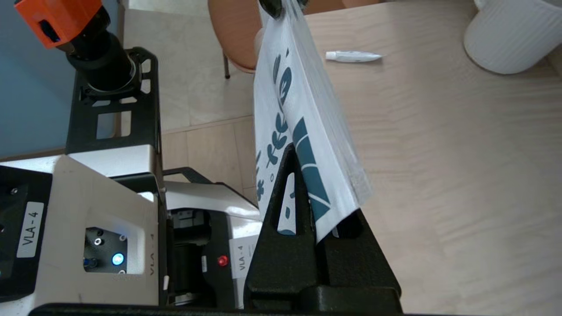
Find the distance between point <9, 40> and the camera. (Unit: metres) Answer in JSON.
=> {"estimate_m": 0.691}
Find the distance between point <60, 64> and the camera. (Unit: metres) Answer in JSON.
=> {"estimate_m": 0.841}
Find the distance between point <432, 80> and the camera. (Unit: metres) Answer in JSON.
=> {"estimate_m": 0.349}
Find the distance between point <377, 196> and the camera. (Unit: metres) Answer in JSON.
=> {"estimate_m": 0.294}
Find the distance between point <381, 58> and the camera. (Unit: metres) Answer in JSON.
=> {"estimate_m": 0.366}
